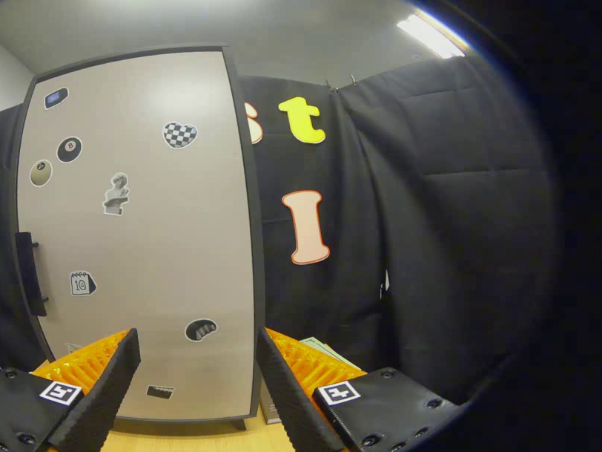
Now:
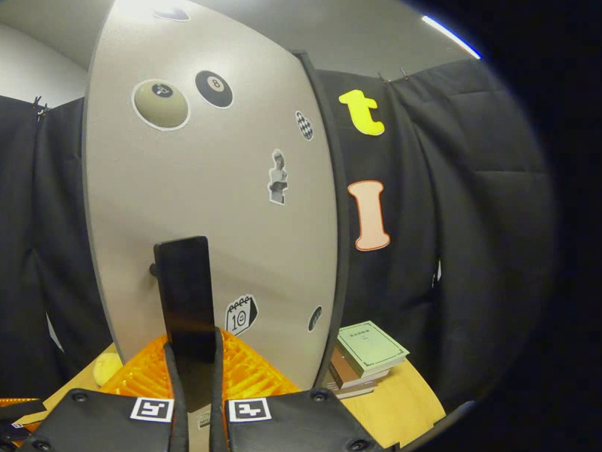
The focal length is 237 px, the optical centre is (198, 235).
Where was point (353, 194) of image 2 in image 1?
[287, 205]
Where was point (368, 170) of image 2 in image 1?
[304, 179]
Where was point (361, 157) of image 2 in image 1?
[297, 166]
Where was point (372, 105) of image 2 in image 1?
[314, 113]
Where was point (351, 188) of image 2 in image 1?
[285, 199]
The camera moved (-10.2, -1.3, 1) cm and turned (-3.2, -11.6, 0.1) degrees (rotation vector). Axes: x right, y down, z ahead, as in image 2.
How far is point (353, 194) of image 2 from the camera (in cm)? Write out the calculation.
Match in image 1: (287, 205)
Lens distortion: too large to triangulate
Estimated depth ~ 71.7 cm
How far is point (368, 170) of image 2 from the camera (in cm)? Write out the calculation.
Match in image 1: (304, 179)
Lens distortion: too large to triangulate
Estimated depth ~ 69.8 cm
